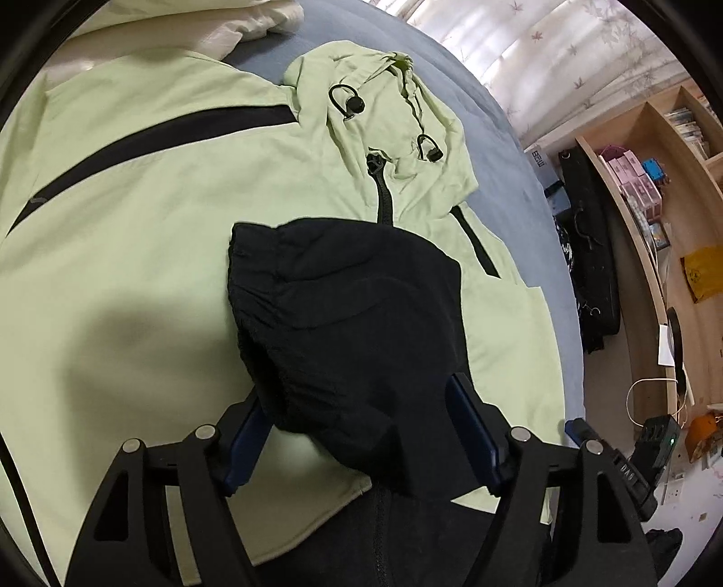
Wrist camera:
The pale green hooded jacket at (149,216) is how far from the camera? 10.3 cm
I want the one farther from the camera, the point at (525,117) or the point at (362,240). the point at (525,117)
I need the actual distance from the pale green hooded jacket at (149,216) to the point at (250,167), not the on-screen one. 6.7 cm
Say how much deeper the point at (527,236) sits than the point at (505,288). 10.9 cm
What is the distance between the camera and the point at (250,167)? 14.2 cm
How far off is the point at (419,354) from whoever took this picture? 15.8 cm
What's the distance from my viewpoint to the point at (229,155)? 13.5 cm
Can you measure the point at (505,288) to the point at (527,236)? 18.5 cm
